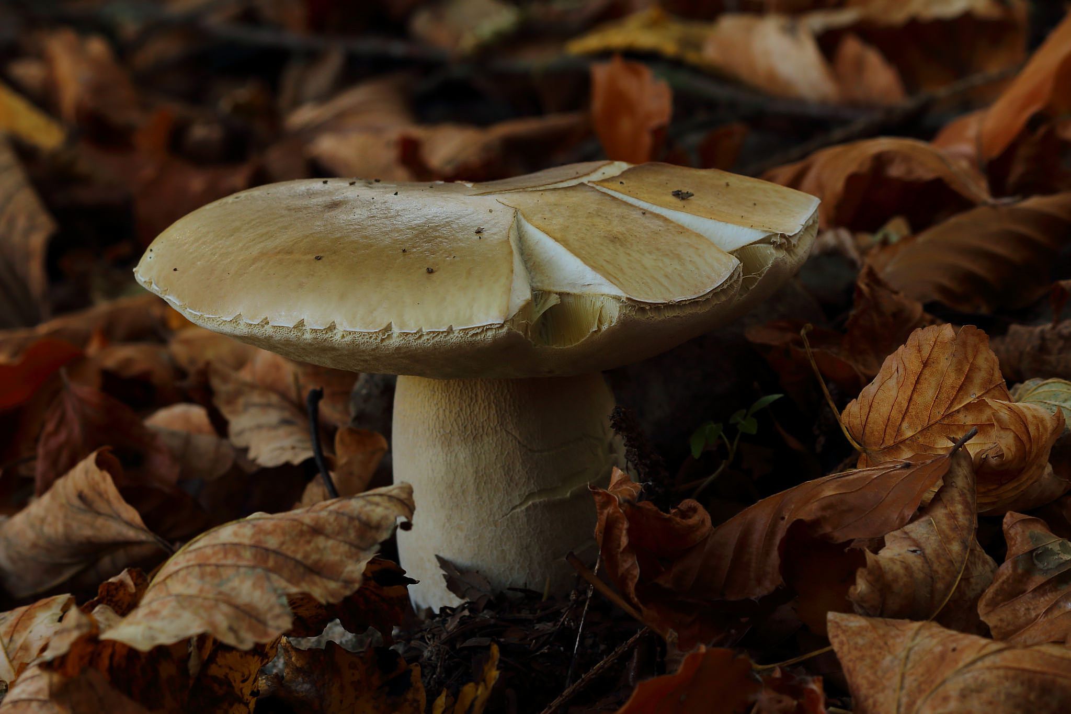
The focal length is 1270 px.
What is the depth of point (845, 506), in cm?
25.9
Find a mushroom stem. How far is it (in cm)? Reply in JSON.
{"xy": [500, 476], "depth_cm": 29.5}
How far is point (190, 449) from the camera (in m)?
0.38
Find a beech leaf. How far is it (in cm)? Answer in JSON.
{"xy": [263, 571], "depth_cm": 23.7}
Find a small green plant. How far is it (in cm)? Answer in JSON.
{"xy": [719, 434], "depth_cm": 30.7}
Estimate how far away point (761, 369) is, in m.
0.34
